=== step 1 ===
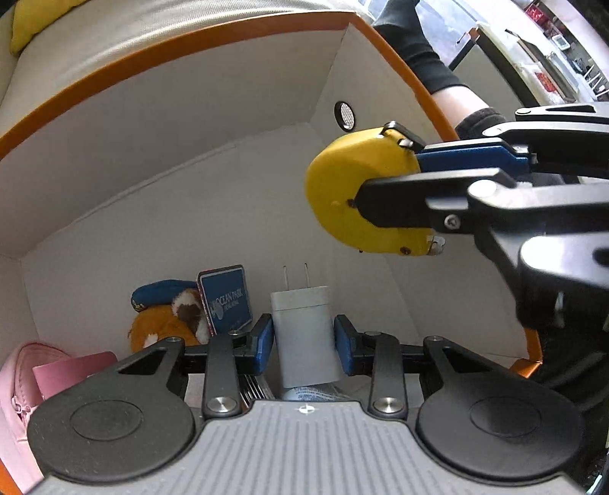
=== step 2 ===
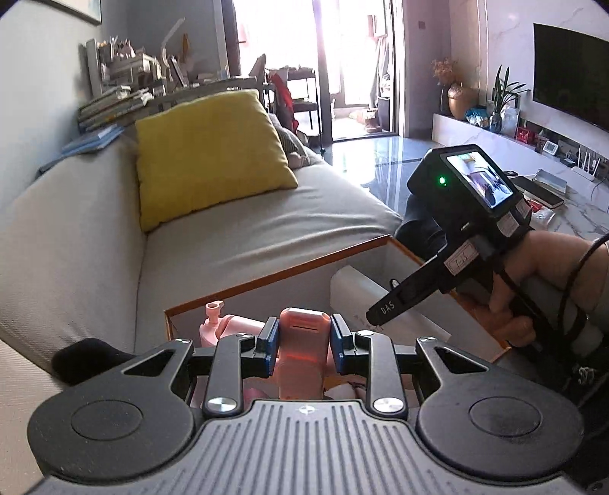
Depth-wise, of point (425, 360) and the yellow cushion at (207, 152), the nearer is point (425, 360).
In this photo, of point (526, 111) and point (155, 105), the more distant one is point (526, 111).
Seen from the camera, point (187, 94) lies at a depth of 92 cm.
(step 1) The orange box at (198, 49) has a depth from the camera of 11 cm.
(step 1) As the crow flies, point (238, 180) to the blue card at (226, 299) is 10 cm.
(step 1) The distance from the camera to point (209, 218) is 20 cm.
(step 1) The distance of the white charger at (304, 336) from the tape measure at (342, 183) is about 7 cm.
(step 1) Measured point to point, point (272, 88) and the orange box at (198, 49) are 6 cm apart.
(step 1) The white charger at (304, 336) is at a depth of 13 cm.
